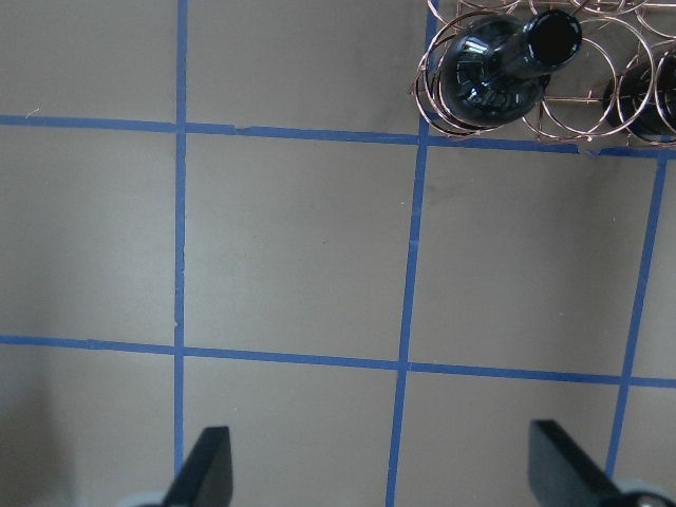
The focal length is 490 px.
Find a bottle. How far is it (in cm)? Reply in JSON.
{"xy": [496, 66], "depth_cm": 28.3}
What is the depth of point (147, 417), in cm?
55.2
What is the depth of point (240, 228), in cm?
51.1
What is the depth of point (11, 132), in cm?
50.3
